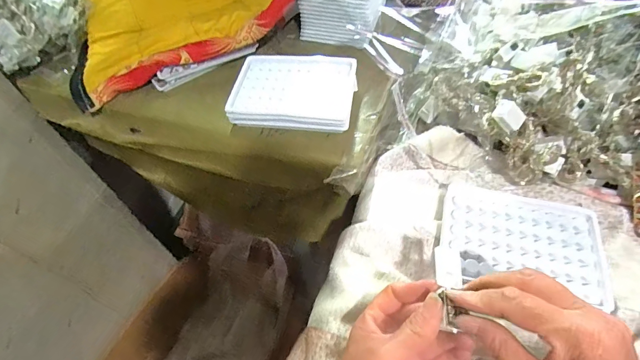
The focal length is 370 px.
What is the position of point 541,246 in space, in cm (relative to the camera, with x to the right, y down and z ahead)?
(19.5, 5.8, 32.5)

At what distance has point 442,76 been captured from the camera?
0.445m

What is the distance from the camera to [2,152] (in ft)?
1.652

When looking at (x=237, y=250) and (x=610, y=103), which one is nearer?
(x=610, y=103)

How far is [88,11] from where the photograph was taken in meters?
0.559

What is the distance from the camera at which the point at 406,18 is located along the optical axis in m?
0.465

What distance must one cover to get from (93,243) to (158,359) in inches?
15.13

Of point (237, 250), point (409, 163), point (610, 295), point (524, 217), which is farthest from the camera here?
point (237, 250)

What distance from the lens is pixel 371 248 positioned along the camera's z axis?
343mm

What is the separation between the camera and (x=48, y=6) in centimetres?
51.1

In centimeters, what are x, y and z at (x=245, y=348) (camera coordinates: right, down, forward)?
(-17.0, 38.7, 84.8)

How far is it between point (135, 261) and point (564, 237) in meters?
0.753

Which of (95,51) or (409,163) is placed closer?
(409,163)

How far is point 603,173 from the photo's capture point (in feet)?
1.202

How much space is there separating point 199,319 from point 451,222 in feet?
2.502

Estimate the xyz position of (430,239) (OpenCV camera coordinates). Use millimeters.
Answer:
(102, 56, 344)

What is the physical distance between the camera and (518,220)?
0.340 metres

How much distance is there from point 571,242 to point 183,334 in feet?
2.821

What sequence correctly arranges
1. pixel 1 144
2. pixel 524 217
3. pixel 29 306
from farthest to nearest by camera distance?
pixel 29 306
pixel 1 144
pixel 524 217

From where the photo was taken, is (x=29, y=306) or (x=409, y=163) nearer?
(x=409, y=163)

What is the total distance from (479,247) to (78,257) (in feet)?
2.055

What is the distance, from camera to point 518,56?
398 mm

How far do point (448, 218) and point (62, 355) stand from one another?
0.681 m
